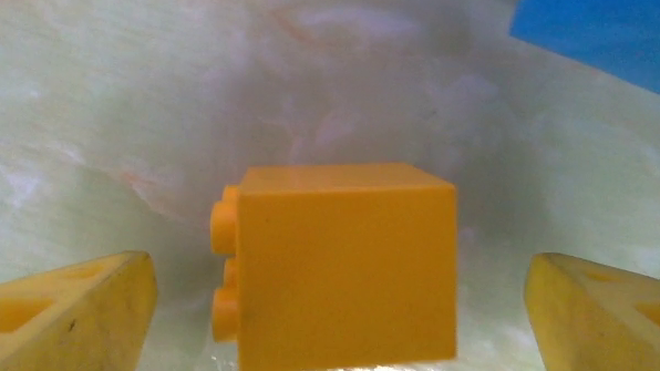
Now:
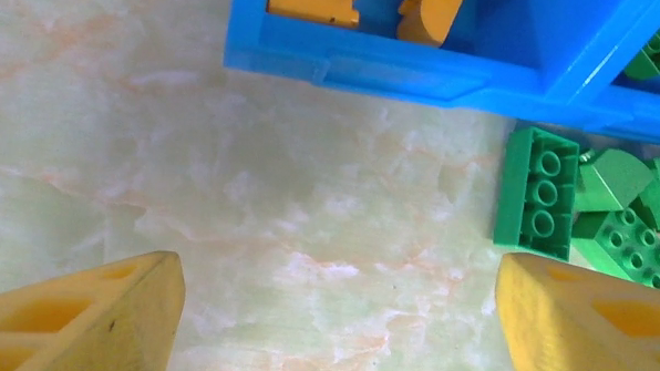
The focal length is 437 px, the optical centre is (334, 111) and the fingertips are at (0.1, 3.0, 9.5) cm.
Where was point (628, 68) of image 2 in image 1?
out of view
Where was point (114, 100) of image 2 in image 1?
[260, 48]
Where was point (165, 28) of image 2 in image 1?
out of view
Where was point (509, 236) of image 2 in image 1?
out of view
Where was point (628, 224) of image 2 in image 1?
out of view
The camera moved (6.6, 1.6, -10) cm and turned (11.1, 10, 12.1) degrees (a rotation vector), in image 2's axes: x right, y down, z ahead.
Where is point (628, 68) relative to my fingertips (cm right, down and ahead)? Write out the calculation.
In image 1: out of view, so can't triangulate
Depth by eye: about 27.2 cm
Right of the camera: about 18.6 cm
Down from the camera: about -2.7 cm
From the fingertips = (right, down, depth) - fingertips = (18.6, -2.7, 27.2) - (0.1, 3.0, 9.5) = (18.5, -5.7, 17.7) cm
Would the fingertips close on that exact spot? no
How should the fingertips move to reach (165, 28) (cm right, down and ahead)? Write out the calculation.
In image 1: out of view, so can't triangulate
Depth by eye: about 21.3 cm
Right of the camera = (x - centre x) * depth / focal length = (165 - 334) * 21.3 / 437 = -8.2 cm
Down from the camera = (y - centre y) * depth / focal length = (28 - 111) * 21.3 / 437 = -4.0 cm
From the fingertips = (right, down, depth) - fingertips = (-8.2, -4.0, 21.3) - (0.1, 3.0, 9.5) = (-8.3, -7.0, 11.8) cm
Would the fingertips close on that exact spot? no
